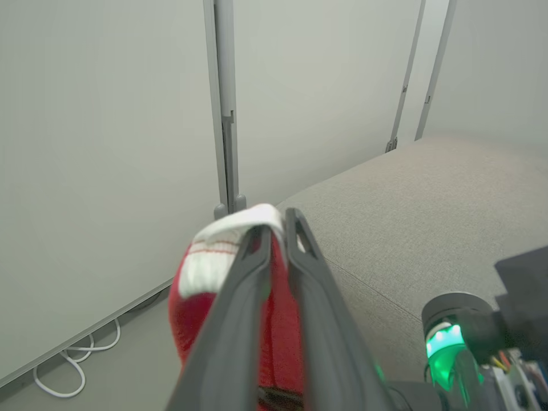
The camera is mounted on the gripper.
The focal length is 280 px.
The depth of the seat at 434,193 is 61.0 cm.
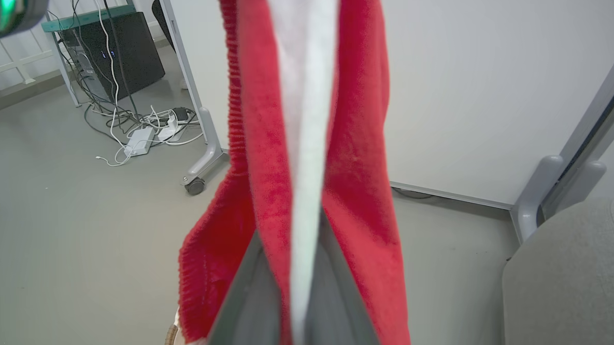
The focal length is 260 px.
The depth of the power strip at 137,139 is 112.2 cm.
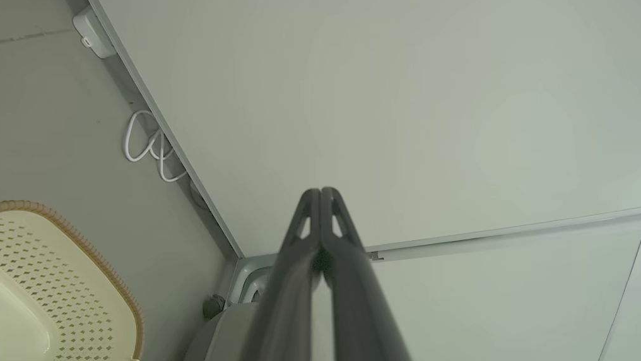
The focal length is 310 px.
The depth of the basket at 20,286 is 42.5 cm.
